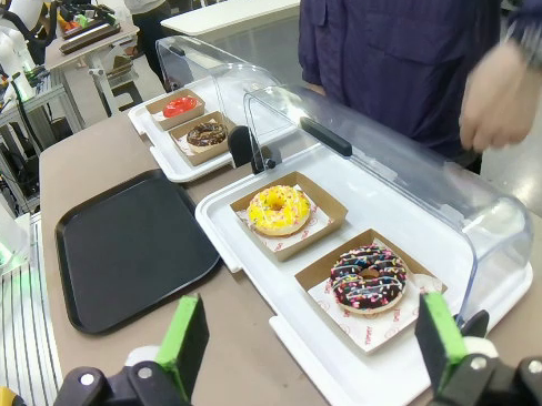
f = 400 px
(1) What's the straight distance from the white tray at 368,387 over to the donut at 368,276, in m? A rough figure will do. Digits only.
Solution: 0.13
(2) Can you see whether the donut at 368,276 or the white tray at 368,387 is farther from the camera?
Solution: donut
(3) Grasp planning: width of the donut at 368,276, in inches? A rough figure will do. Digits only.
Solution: 3
